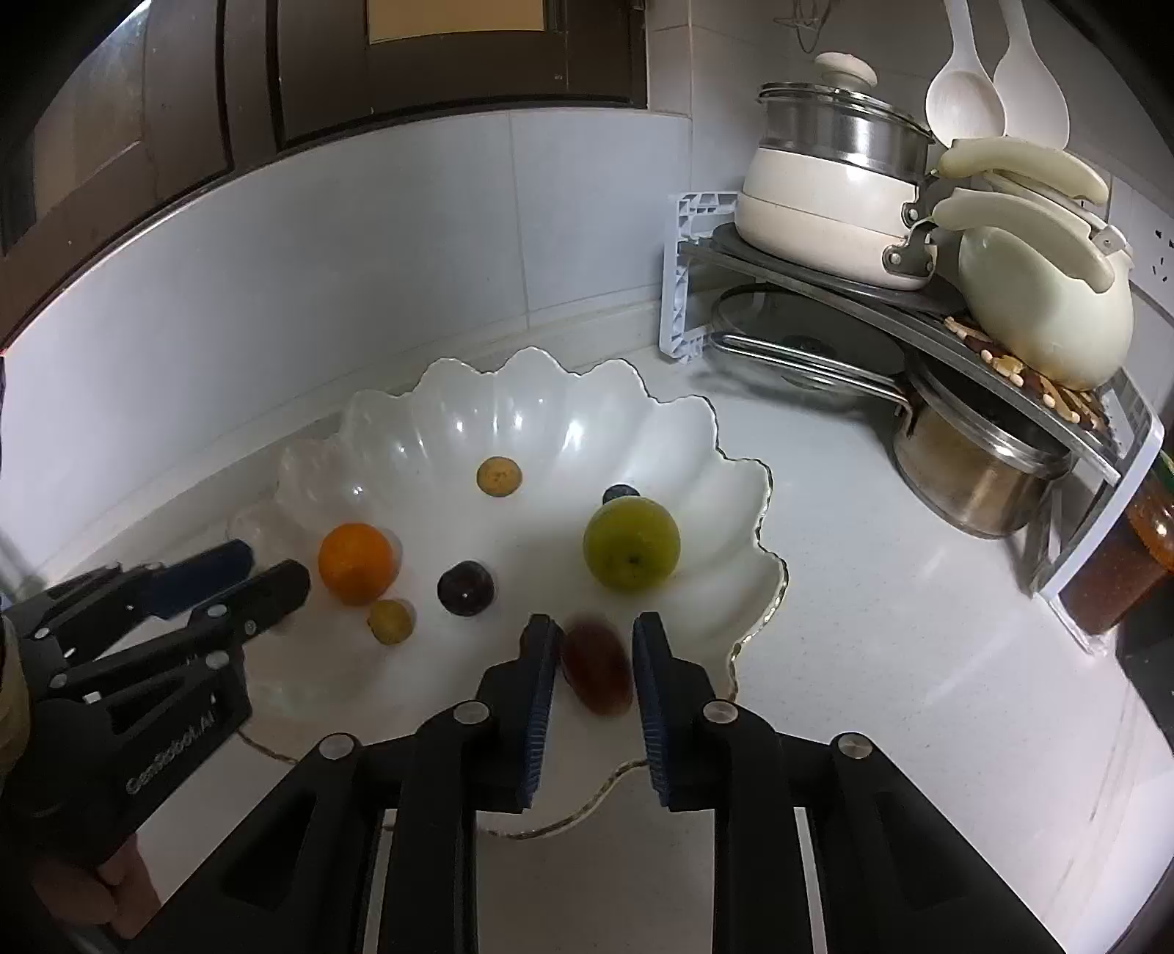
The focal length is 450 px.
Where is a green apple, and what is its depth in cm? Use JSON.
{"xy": [629, 538], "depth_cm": 20.9}
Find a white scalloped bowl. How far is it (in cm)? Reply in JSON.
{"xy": [397, 468], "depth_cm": 27.8}
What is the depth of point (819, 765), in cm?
6.1
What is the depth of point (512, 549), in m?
0.258
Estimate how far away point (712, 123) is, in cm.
31.9
